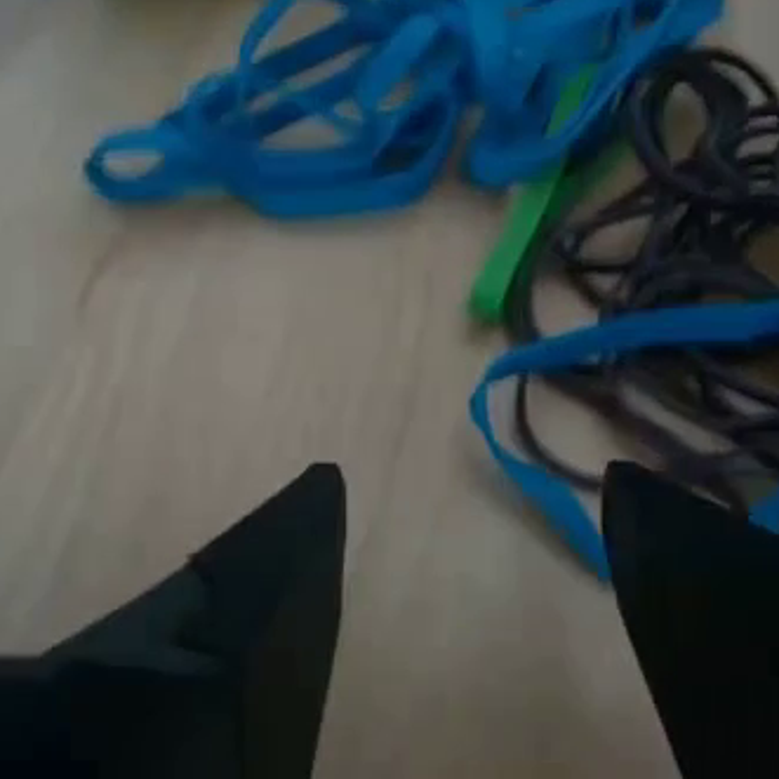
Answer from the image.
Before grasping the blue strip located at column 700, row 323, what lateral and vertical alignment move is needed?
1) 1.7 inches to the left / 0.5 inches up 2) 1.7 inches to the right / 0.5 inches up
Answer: 2
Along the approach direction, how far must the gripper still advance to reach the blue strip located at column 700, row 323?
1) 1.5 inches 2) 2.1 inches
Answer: 1
